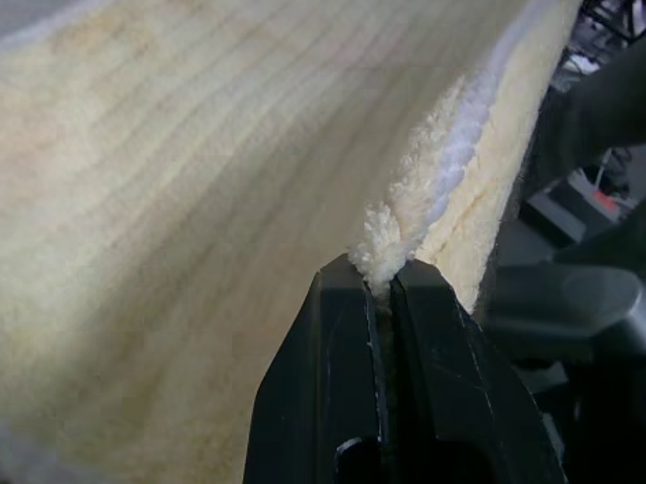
Is the camera more than 40 cm away from the point at <275, 11>? Return a boolean. Answer: False
camera to the point at <359, 238> longer than camera to the point at <193, 198>? Return a boolean. Answer: False
what is distance between the point at <377, 39> and the point at <202, 59>
A rough figure will do. Use a full sentence. Answer: The straight-line distance between the point at <377, 39> and the point at <202, 59> is 11 cm.
Assess if the point at <99, 349> is at a larger distance from the camera than the point at <377, 39>. Return a boolean. Answer: False
Range to the point at <202, 59>? A rough figure will do. Use a full sentence. Answer: In camera coordinates, the point at <202, 59> has a depth of 21 cm.
how far away is the point at <135, 213> from the camera in this shot
A rough figure will do. Use a full sentence. Answer: Looking through the camera, the point at <135, 213> is about 15 cm away.
Based on this photo, what's the distance between the point at <193, 198> and the point at <135, 213>? A rough figure will do. Use a full sentence. Answer: The actual distance between the point at <193, 198> and the point at <135, 213> is close to 2 cm.
